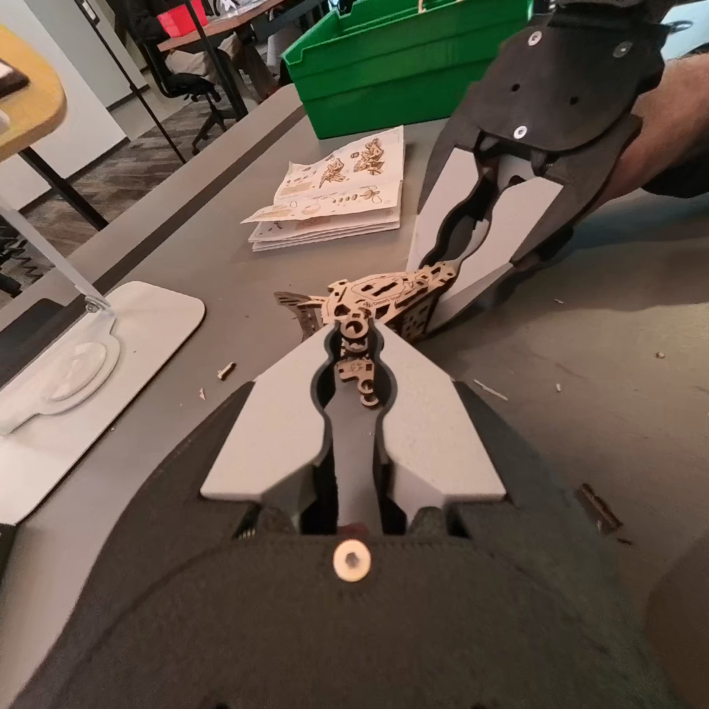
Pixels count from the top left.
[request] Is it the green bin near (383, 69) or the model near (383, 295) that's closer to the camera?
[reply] the model
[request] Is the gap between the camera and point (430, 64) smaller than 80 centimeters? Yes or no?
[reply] yes
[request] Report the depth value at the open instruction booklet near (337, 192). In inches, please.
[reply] 13 inches
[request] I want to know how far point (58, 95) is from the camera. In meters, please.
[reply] 0.21 meters
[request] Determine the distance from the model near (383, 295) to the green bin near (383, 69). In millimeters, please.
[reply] 368 millimeters
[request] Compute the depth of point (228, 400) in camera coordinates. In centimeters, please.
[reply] 9 centimeters
